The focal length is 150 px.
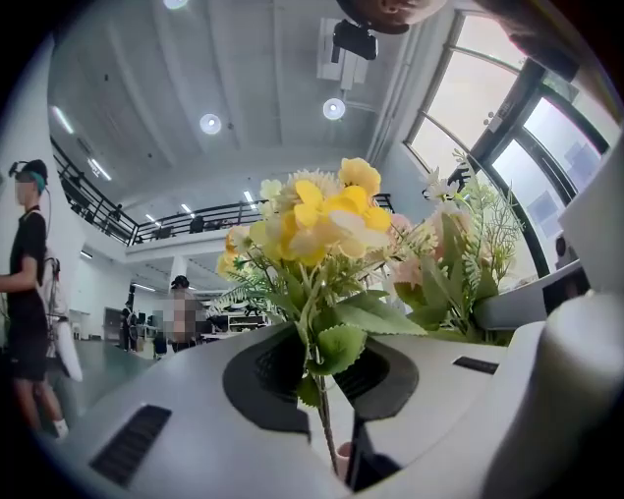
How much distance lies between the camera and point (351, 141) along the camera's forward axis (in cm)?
403.5

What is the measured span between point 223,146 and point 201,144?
746mm

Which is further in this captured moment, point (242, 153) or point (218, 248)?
point (242, 153)

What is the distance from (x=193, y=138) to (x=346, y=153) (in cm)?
498.2

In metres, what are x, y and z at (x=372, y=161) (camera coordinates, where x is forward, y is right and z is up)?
(3.595, 1.689, 2.450)

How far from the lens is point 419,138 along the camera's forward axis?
2.547 meters

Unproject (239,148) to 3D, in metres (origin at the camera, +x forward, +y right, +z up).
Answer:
(3.934, -2.331, 3.221)

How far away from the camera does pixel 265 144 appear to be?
400.1cm

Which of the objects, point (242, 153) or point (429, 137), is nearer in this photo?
point (429, 137)

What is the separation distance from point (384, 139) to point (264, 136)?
11.161 feet

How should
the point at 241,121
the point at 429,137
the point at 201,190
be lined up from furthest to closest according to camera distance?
the point at 201,190 > the point at 241,121 > the point at 429,137

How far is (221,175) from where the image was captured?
14.898ft

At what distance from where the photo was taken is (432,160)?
2.363 meters

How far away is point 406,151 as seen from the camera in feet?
8.830

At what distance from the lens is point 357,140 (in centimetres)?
399.2

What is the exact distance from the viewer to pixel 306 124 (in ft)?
11.501

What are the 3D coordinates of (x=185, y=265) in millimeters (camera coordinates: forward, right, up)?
(2617, -2716, -352)

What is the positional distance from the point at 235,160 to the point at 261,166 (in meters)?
0.929

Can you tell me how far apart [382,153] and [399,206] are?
5.161ft

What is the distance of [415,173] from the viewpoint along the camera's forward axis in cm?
255.5

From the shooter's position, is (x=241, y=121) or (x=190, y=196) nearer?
(x=241, y=121)

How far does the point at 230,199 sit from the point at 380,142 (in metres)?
5.777

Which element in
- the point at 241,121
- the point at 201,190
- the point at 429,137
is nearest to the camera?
the point at 429,137
